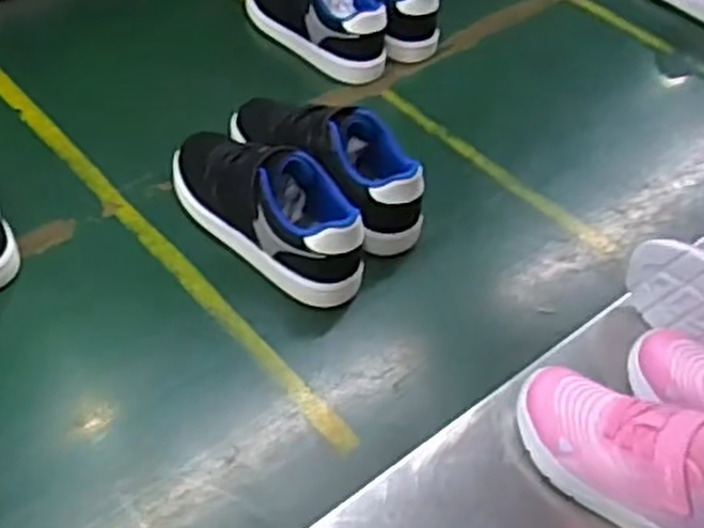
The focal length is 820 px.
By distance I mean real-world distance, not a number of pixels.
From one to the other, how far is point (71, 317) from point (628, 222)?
540 millimetres

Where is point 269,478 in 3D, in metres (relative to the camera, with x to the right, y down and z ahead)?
(-0.064, 0.163, 0.615)

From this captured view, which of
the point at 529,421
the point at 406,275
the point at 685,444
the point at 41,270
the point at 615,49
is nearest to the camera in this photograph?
the point at 685,444

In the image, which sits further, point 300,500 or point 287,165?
point 287,165

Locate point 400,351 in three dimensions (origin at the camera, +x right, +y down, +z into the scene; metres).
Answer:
(0.038, 0.076, 0.717)

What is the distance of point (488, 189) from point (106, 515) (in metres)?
0.506

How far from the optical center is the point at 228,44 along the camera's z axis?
986mm

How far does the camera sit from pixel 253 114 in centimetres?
83.5

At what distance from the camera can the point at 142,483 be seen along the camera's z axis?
597mm

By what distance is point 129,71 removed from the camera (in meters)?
0.937

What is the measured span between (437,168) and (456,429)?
33.4 centimetres

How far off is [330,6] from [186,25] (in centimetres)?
18.2

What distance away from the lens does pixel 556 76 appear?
103.1 centimetres

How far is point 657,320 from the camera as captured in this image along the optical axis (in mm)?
727

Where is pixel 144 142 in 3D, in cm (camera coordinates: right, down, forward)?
(-21.8, -12.7, 84.6)

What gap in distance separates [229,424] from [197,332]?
9.1 cm

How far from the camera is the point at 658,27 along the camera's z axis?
1114 millimetres

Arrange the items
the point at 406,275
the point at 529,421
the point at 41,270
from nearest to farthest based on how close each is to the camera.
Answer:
the point at 529,421
the point at 41,270
the point at 406,275

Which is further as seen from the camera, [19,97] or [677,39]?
[677,39]

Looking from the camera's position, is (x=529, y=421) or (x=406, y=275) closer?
(x=529, y=421)

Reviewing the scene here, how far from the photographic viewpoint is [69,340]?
673 mm

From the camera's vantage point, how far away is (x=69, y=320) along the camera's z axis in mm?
687

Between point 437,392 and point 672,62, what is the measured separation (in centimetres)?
61.1
